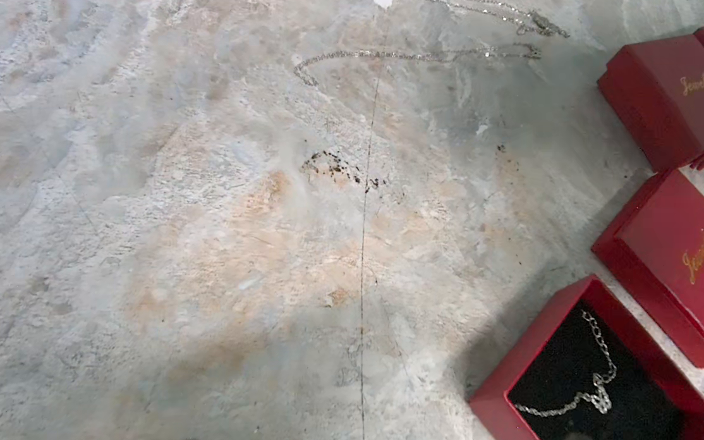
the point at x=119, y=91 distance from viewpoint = 0.22m.
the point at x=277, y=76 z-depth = 0.25m.
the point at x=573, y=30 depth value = 0.33m.
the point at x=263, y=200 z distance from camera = 0.21m.
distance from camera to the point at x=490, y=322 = 0.21m.
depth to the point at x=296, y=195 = 0.22m.
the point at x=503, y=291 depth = 0.22m.
